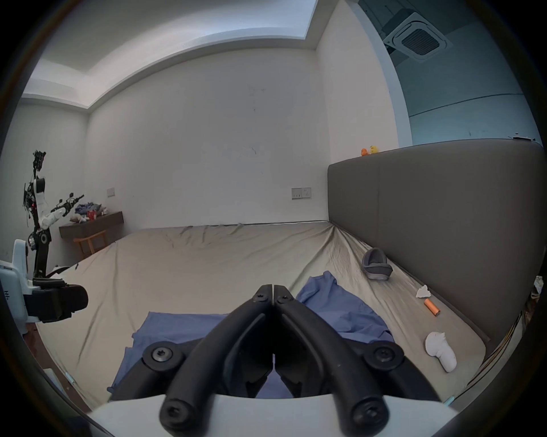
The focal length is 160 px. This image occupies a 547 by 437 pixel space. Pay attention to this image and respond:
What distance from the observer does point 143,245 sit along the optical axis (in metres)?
0.96

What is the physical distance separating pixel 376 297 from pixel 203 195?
1.44 meters

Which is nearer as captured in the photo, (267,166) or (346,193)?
(346,193)

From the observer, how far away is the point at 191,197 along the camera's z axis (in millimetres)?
1368

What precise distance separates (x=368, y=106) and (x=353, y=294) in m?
0.96

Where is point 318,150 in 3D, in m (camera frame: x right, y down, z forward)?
(0.403, -0.609, 1.319)

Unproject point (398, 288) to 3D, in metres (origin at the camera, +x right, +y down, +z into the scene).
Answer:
(0.442, 0.247, 0.427)

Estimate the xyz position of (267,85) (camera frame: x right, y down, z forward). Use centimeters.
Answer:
(-5.4, -123.8, 116.4)

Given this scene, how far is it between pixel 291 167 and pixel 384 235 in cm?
95.5

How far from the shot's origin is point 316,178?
54.02 inches

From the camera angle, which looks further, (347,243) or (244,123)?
(244,123)

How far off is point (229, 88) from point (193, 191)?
3.423ft

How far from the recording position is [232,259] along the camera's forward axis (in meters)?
0.78

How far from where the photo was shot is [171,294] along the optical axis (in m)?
0.48

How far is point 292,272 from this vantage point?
2.086 feet

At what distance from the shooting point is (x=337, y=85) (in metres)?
0.93

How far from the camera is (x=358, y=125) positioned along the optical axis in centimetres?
82.4

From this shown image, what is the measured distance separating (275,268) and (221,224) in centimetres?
90.9

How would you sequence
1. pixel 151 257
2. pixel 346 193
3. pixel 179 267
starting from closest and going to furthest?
pixel 179 267 → pixel 151 257 → pixel 346 193

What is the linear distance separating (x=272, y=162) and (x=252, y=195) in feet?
1.09

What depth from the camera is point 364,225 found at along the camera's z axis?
0.82 m

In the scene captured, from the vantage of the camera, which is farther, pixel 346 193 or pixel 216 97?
pixel 216 97

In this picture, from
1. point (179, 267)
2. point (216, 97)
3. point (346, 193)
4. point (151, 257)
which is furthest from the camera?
point (216, 97)
